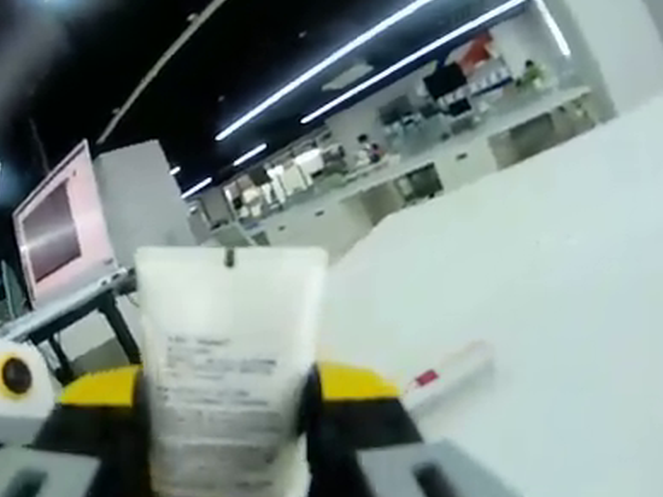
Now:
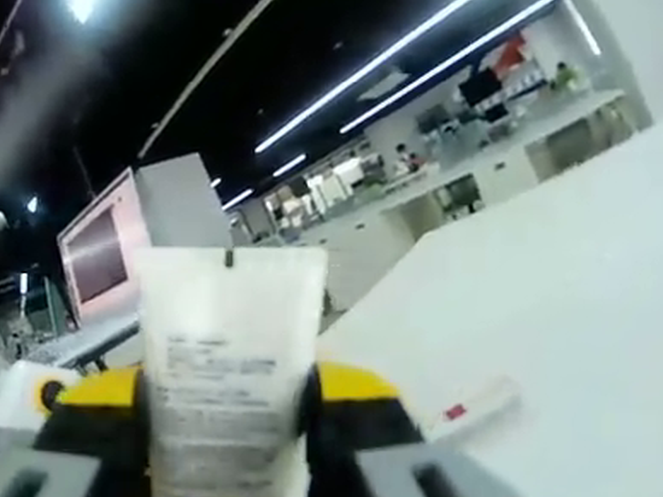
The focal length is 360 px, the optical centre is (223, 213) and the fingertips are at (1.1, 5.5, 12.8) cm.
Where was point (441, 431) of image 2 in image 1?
[415, 400]
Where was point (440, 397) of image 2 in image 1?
[407, 366]
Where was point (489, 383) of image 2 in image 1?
[461, 349]
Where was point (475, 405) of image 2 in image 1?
[448, 370]
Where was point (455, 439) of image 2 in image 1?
[430, 412]
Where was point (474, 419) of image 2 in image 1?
[446, 385]
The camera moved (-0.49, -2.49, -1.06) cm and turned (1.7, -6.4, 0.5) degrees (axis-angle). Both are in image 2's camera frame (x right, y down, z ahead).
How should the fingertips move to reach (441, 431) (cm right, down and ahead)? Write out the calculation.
In image 1: (415, 400)
Lens distortion: too large to triangulate
Depth by eye: about 18.4 cm
Right of the camera: about 15.4 cm
Down from the camera: about 15.4 cm
From the fingertips = (right, down, depth) - fingertips = (15.4, 15.4, 18.4) - (1.1, 5.5, 12.8) = (14.3, 9.9, 5.6) cm
Between the fingers? no
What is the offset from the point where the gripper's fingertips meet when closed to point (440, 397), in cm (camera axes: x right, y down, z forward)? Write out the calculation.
In image 1: (407, 366)
Lens distortion: too large to triangulate
Depth by eye: about 25.7 cm
Right of the camera: about 20.1 cm
Down from the camera: about 17.0 cm
From the fingertips = (right, down, depth) - fingertips = (20.1, 17.0, 25.7) - (1.1, 5.5, 12.8) = (19.0, 11.5, 12.9) cm
Between the fingers? no
